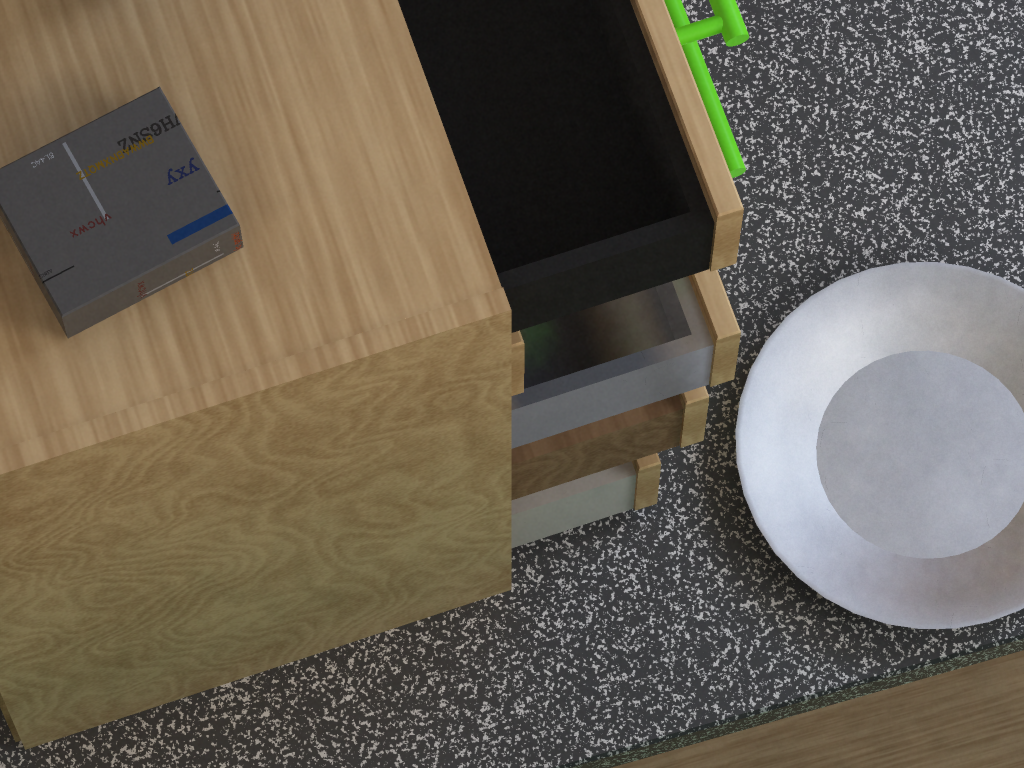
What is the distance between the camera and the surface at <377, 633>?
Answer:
7.4 ft
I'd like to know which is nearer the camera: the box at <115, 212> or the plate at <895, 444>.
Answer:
The box
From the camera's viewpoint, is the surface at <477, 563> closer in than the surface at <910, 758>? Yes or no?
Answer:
Yes
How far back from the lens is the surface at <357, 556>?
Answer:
7.0 ft
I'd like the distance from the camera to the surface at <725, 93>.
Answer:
7.7 ft
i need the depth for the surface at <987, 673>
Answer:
10.5 ft
